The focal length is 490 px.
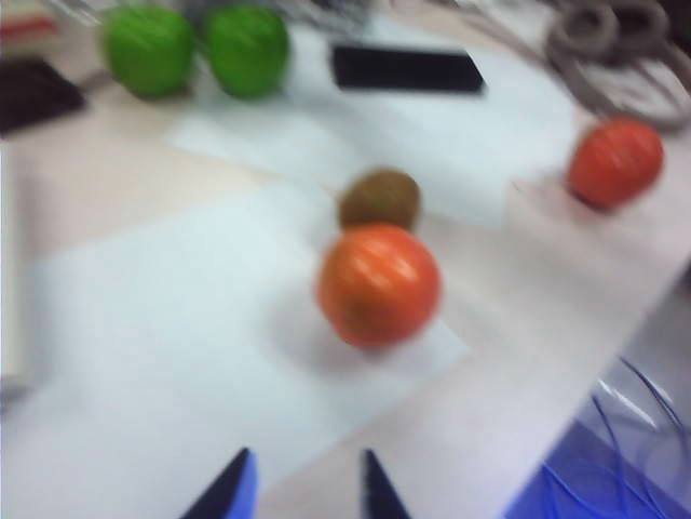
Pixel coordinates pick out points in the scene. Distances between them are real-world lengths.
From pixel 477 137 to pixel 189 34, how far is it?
285 millimetres

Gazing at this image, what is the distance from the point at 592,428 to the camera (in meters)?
1.09

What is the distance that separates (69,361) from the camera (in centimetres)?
28.6

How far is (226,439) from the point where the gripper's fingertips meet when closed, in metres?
0.20

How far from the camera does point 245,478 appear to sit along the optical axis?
0.284ft

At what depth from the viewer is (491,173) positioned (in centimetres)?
45.9

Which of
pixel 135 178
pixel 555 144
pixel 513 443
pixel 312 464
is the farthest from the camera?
pixel 555 144

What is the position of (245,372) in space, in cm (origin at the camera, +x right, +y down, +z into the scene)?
(-6.6, 6.8, 29.7)

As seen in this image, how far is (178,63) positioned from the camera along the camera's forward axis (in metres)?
0.43

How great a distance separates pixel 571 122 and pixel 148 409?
495mm

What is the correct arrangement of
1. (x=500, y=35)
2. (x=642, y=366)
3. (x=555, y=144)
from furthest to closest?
1. (x=642, y=366)
2. (x=500, y=35)
3. (x=555, y=144)

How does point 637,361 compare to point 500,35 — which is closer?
point 500,35

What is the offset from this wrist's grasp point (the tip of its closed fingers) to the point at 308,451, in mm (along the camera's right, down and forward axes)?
(-17, 68, 178)

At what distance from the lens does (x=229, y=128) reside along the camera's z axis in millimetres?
445

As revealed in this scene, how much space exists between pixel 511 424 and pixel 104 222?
0.31 m

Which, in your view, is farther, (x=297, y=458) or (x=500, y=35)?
(x=500, y=35)

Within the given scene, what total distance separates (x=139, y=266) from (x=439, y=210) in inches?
9.37

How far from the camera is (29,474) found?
0.804 ft

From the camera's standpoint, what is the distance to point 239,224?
372 mm

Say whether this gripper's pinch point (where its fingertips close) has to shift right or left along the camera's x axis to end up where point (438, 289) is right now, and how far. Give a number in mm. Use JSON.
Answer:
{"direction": "right", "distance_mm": 57}

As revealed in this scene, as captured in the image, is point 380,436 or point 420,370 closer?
point 380,436

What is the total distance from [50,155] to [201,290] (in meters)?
0.18

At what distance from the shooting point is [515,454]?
0.29 meters

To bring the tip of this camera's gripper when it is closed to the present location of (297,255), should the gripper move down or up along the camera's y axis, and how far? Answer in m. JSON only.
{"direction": "up", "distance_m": 0.042}

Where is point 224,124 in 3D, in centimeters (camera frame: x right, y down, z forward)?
(-11.9, -12.4, 44.7)

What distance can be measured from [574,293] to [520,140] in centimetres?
19.2

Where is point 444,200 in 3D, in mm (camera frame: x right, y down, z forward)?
(77, -52, 424)
